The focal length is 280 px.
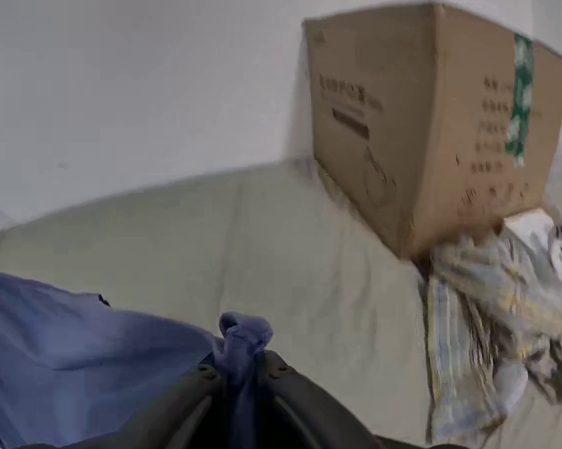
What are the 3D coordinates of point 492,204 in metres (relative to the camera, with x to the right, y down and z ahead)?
(0.498, -0.052, 0.550)

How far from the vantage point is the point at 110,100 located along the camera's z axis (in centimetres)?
74.9

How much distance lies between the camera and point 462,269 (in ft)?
1.47

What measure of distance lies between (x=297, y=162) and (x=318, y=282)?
596 mm

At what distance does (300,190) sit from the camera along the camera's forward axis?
855 millimetres

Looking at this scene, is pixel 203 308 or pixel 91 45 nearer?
pixel 203 308

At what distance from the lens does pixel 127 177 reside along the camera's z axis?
90.5 cm

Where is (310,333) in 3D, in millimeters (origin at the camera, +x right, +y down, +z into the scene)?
(54, 183, 454)

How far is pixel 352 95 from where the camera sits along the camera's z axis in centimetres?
65.1

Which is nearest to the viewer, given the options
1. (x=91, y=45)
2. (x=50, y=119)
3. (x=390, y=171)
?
(x=390, y=171)

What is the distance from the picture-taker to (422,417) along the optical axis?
0.32 metres

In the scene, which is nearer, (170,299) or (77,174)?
(170,299)

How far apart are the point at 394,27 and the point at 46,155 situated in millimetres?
1101

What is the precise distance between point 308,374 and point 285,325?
10.1cm

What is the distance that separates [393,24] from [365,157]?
326mm

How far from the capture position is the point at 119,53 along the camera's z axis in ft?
2.23

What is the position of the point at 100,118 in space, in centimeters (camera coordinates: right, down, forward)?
(-58.9, -36.5, 76.8)

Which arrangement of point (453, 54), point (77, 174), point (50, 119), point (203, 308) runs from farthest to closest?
point (77, 174), point (50, 119), point (203, 308), point (453, 54)

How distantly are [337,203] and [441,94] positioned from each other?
0.44m

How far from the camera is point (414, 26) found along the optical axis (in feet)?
1.19

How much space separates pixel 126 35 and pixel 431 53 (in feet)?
2.71

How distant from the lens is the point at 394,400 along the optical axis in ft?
1.13

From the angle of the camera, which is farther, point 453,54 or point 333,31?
point 333,31
